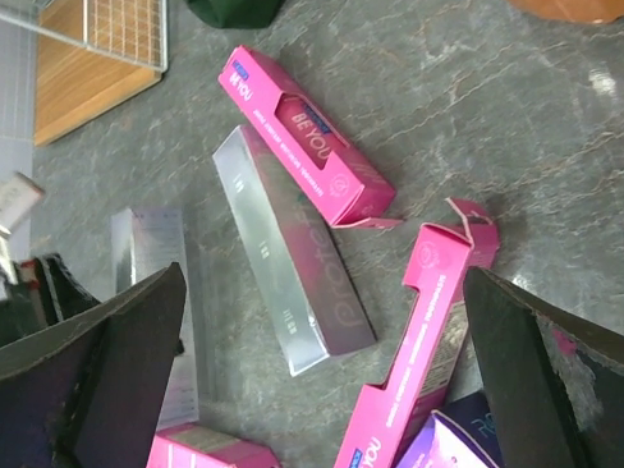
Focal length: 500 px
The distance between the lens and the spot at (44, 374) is 79 millimetres.
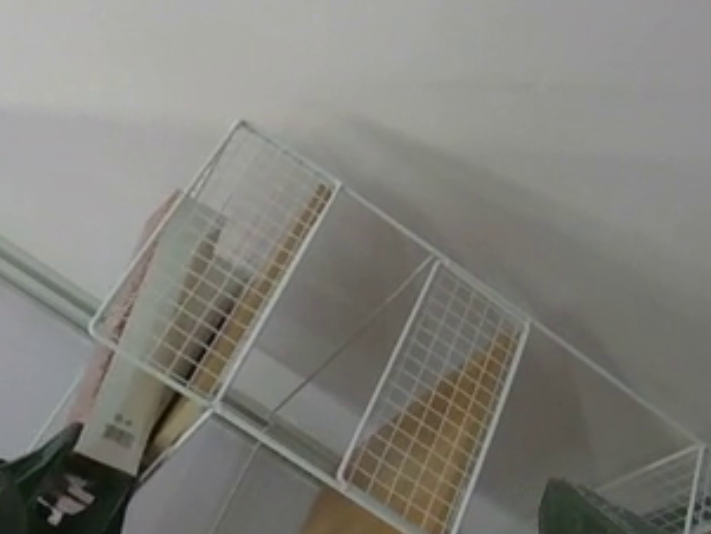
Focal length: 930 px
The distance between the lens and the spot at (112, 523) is 537 millimetres.
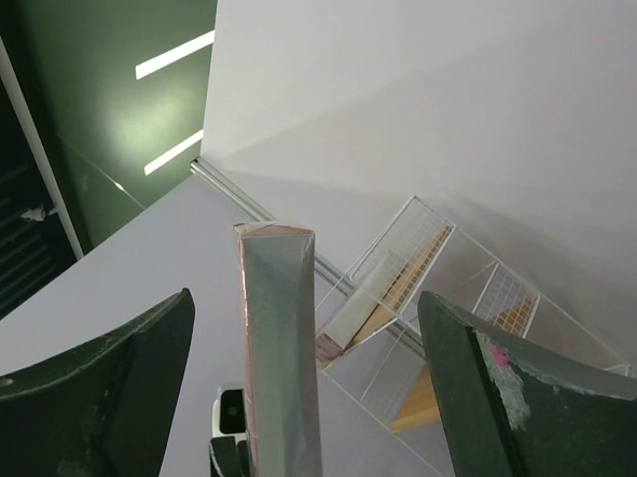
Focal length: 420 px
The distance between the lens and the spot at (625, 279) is 580 millimetres.
